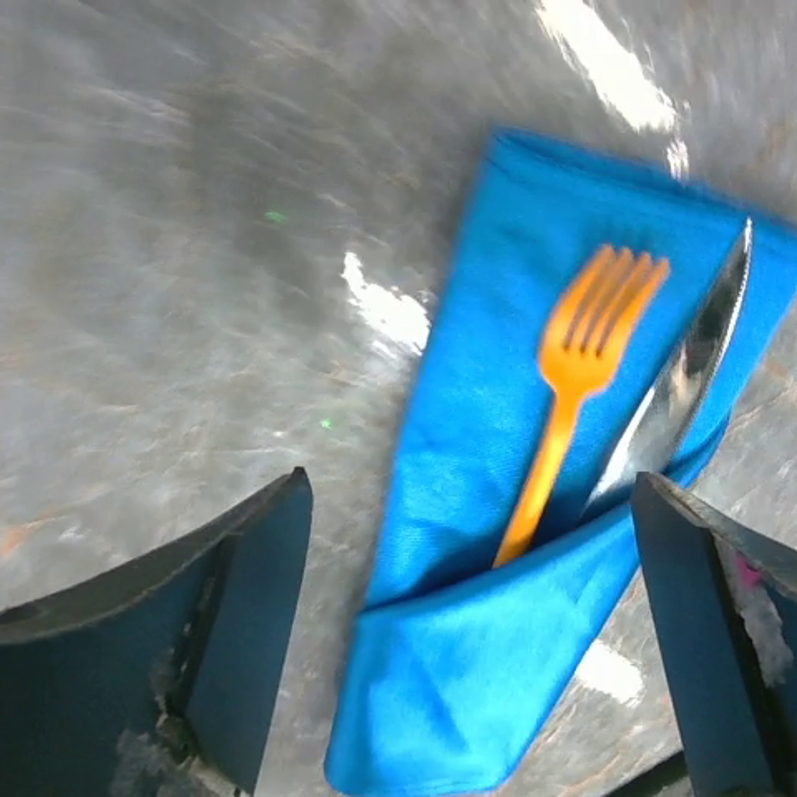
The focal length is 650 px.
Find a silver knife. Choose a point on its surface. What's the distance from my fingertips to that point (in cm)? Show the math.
Where the fingertips would meet: at (471, 491), depth: about 14.9 cm
Silver knife: at (661, 419), depth: about 19.4 cm
Ahead = object depth - fingertip depth = 19.4 - 14.9 = 4.5 cm
Right of the fingertips: about 5.6 cm
Down from the fingertips: about -1.5 cm
Total distance = sqrt(ahead^2 + right^2 + down^2) = sqrt(4.5^2 + 5.6^2 + (-1.5)^2) = 7.3 cm
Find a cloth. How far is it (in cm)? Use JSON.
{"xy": [467, 651], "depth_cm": 22.5}
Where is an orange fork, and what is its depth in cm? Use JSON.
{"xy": [595, 316], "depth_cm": 17.8}
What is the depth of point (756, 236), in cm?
17.1
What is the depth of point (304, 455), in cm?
20.9
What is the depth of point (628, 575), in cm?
22.4
